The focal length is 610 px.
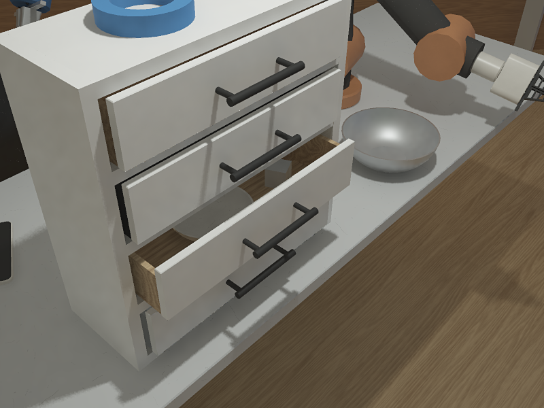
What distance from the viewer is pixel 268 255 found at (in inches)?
37.48

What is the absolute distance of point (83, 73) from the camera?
0.59m

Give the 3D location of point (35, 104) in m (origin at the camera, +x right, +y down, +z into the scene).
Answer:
(-0.254, -0.107, 0.652)

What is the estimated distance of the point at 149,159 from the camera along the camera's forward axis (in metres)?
0.68

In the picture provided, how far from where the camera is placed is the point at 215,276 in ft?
2.60

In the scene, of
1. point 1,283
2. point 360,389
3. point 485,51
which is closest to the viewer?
point 1,283

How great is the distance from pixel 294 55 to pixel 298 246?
37.7cm

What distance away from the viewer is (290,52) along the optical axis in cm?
76.6

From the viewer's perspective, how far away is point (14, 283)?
972mm

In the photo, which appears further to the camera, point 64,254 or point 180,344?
point 180,344

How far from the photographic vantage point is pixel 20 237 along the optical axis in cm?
105.4

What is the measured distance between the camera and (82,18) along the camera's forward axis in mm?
695

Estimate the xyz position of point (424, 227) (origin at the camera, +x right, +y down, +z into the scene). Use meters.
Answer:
(0.628, 0.097, 2.502)

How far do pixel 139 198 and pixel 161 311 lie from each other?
0.16 meters

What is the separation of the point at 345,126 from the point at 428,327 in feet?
3.65

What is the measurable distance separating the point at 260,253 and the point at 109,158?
0.802 feet

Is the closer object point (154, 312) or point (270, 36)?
point (270, 36)
